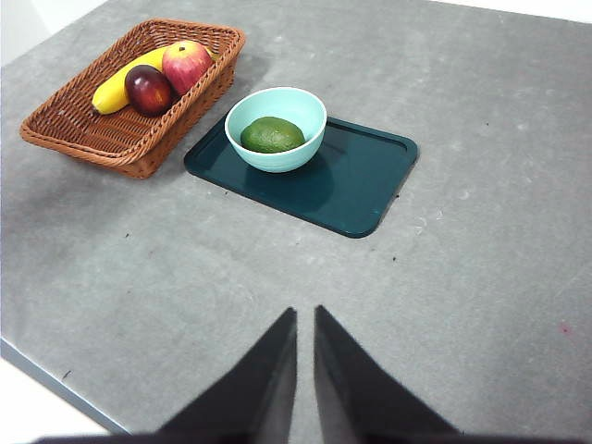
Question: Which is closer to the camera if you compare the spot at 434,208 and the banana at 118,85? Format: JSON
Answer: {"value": "spot at 434,208"}

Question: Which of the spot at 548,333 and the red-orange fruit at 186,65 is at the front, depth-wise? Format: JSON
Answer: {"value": "spot at 548,333"}

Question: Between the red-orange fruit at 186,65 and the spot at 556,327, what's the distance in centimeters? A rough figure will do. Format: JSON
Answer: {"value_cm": 52}

